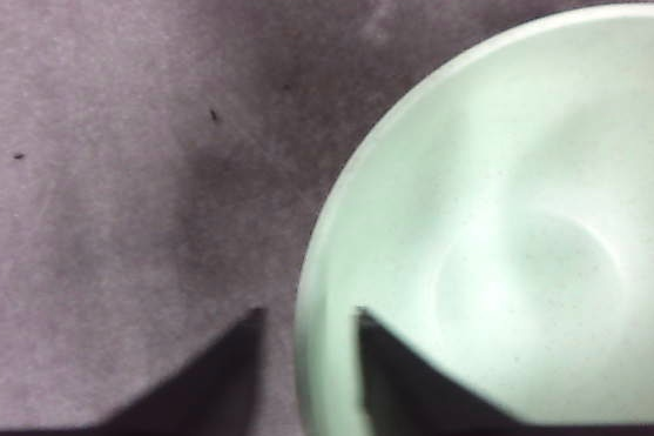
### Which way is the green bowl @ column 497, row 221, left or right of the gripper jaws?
Right.

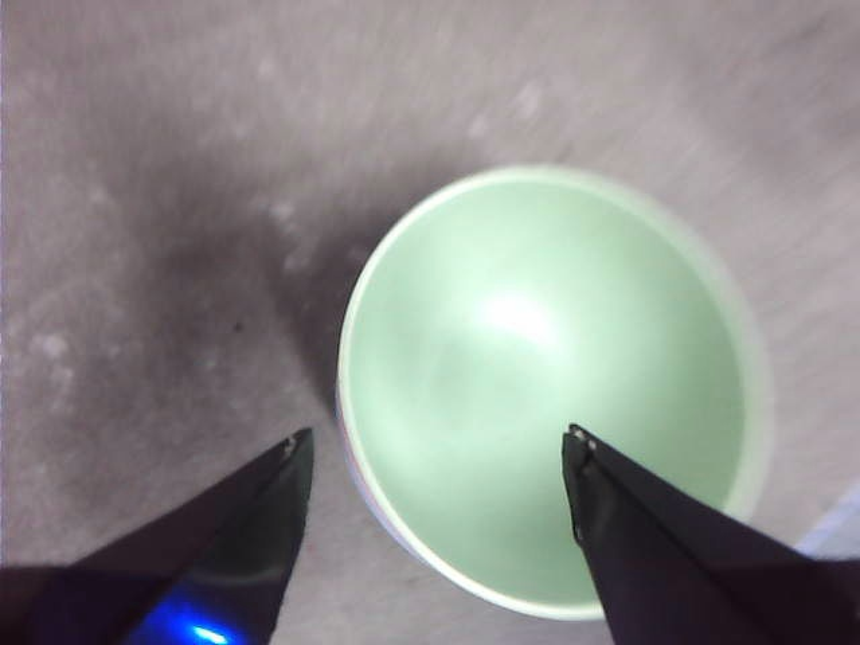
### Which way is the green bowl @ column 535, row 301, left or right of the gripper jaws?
Right.

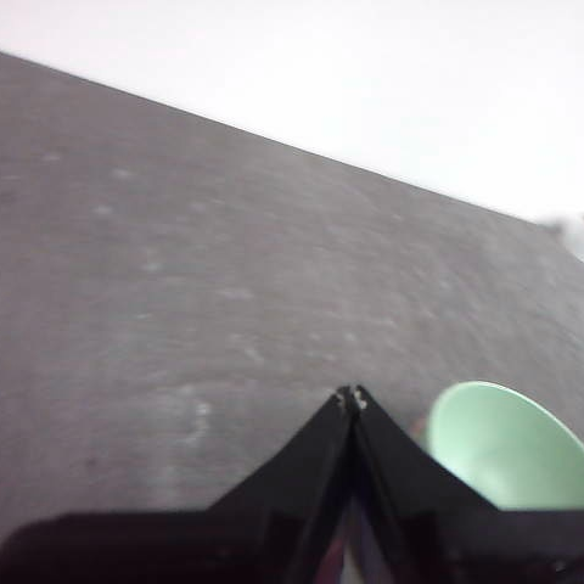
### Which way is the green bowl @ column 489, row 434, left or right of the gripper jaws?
Right.

